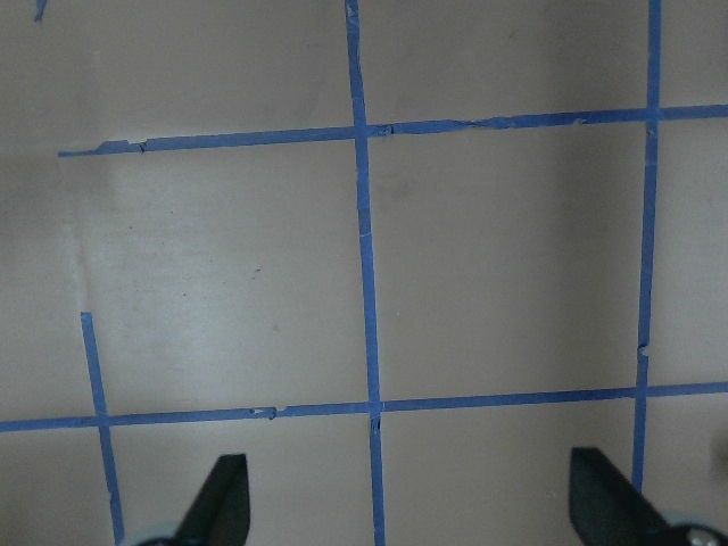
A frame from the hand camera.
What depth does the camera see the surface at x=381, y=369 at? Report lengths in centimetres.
46.9 centimetres
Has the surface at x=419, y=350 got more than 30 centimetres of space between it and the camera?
Yes
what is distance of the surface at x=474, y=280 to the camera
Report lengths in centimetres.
45.5 centimetres
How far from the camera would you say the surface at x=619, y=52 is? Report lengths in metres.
0.422 metres
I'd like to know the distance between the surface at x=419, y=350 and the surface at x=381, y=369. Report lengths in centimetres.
3.7 centimetres
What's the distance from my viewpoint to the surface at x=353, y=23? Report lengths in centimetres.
41.8 centimetres
